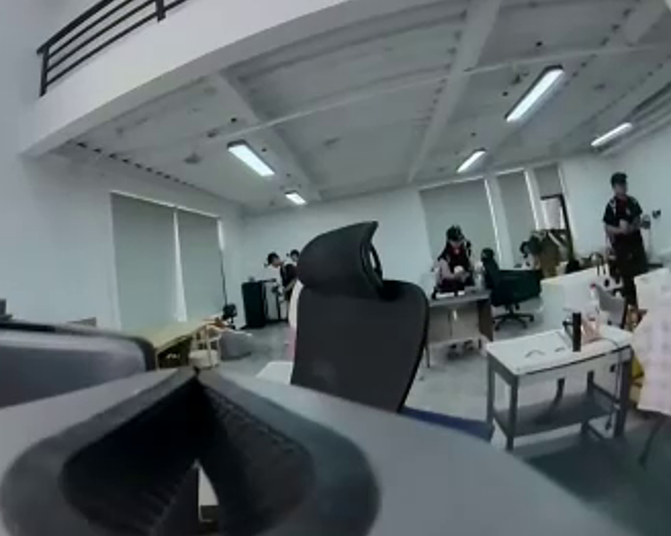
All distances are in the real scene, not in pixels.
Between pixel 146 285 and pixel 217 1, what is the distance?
3061 mm

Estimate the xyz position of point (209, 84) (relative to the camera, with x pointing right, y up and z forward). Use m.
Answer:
(-0.875, 1.409, 1.973)

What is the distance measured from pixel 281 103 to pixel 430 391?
113.24 inches

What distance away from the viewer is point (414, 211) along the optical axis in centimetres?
485.1

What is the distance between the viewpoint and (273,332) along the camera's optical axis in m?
4.367

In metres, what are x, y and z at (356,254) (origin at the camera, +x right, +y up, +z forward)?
(0.045, 0.027, 0.674)

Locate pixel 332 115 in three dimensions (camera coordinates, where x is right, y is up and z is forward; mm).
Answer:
(44, 1561, 3073)

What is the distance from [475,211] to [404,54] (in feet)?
11.196

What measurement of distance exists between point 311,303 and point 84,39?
2.852 meters

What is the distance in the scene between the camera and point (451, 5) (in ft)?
5.801

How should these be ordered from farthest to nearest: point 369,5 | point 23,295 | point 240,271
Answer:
1. point 240,271
2. point 23,295
3. point 369,5

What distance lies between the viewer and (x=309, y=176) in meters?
4.378

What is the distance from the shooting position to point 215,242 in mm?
4596

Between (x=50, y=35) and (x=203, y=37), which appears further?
(x=50, y=35)

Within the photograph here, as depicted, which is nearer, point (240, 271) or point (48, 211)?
point (48, 211)

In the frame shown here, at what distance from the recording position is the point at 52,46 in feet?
5.168

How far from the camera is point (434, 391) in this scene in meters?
2.792

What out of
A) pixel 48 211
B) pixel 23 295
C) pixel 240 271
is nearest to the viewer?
pixel 23 295

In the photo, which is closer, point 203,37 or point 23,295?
point 203,37

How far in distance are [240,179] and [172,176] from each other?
0.992 metres

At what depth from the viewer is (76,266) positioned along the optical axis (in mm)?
2162

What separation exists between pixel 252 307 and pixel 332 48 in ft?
11.706

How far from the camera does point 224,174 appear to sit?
12.698ft
